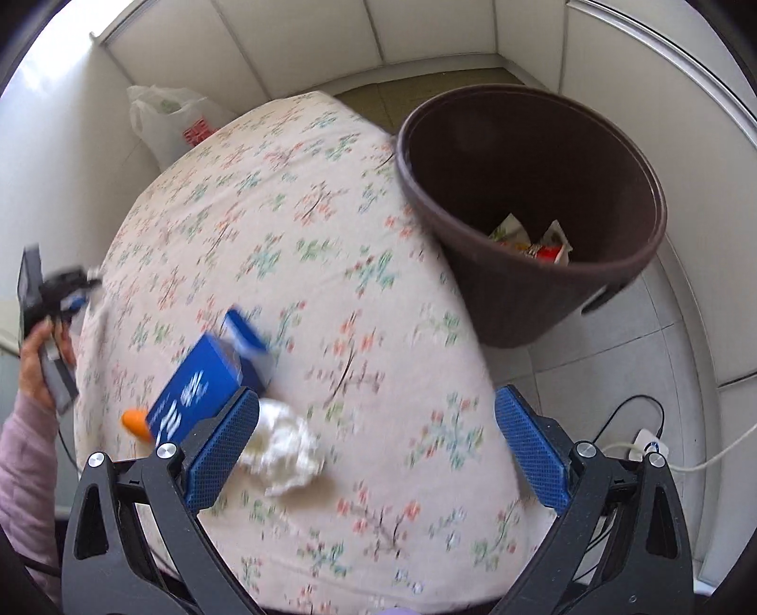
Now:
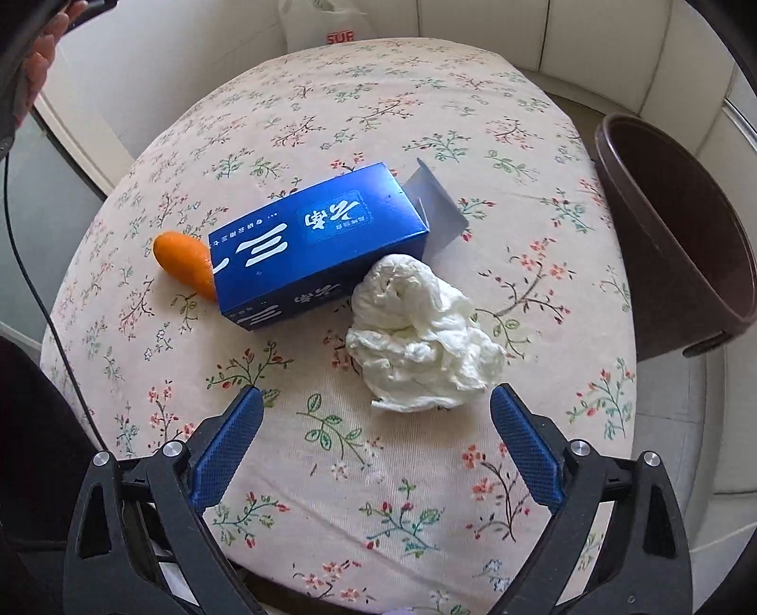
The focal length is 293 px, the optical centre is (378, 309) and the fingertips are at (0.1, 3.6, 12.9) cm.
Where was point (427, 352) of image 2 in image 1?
[272, 459]
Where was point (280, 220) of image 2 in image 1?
[171, 400]
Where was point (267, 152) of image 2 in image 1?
[158, 317]
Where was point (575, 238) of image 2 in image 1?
[381, 298]
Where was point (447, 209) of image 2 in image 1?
[259, 346]
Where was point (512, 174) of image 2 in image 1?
[317, 260]
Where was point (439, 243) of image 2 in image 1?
[269, 367]
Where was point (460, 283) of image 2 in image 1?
[292, 392]
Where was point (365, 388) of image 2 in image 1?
[266, 481]
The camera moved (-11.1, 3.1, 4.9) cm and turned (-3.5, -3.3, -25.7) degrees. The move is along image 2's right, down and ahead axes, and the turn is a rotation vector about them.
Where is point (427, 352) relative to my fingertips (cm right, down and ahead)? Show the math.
In image 1: (272, 459)
Lens distortion: too large to triangulate
Depth by eye ≈ 11.8 cm
Right of the camera = (x - centre x) · depth / focal length = (427 - 378) · 11.8 / 293 = 2.0 cm
Down from the camera = (y - centre y) · depth / focal length = (352 - 309) · 11.8 / 293 = 1.7 cm
Offset = (right, down, depth) - fingertips = (2.0, 1.7, 11.8) - (0.1, 3.6, 12.9) = (1.9, -1.9, -1.1) cm
Between the fingers? no
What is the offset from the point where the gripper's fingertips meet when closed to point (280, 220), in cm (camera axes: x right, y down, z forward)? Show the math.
In image 1: (171, 400)
Lens distortion: too large to triangulate
Depth by eye ≈ 13.5 cm
Right of the camera ≈ -4.9 cm
Down from the camera ≈ -4.4 cm
Offset = (right, down, depth) - fingertips = (-4.9, -4.4, 13.5) - (0.1, 3.6, 12.9) = (-5.0, -8.0, 0.6) cm
Between the fingers? no
